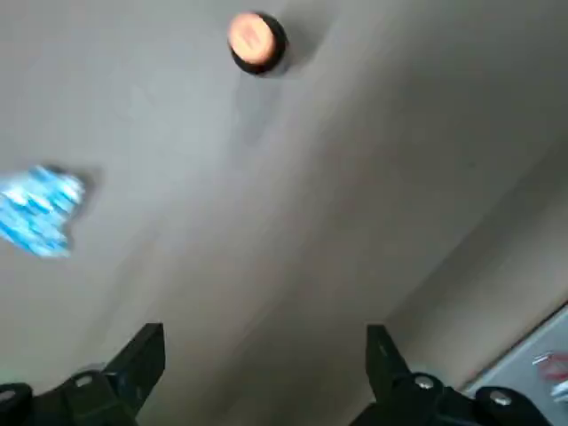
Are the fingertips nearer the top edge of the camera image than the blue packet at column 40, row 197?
No.

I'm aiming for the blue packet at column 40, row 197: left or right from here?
Looks like left.

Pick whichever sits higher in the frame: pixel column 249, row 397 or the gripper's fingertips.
The gripper's fingertips are higher in the frame.

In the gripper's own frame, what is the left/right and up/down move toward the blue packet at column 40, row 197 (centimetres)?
It's 27.0 cm left and 4.4 cm up.

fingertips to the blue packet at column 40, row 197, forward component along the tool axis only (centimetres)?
22.8 cm more.

